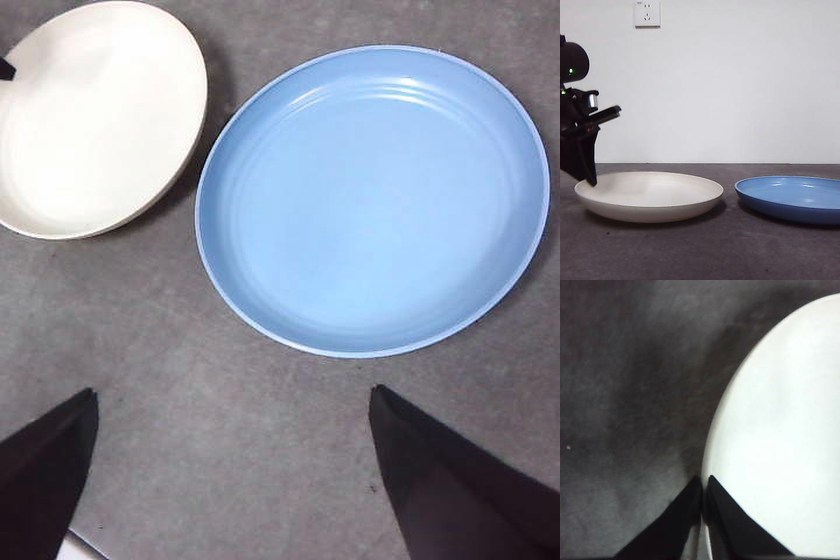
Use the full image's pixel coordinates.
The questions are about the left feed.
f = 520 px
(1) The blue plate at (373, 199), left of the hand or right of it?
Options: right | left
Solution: right
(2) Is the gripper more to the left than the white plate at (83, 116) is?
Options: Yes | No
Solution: No
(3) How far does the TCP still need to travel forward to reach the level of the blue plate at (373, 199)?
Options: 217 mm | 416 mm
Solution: 217 mm
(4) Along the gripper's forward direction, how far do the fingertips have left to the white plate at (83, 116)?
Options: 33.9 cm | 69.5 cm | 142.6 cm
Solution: 33.9 cm
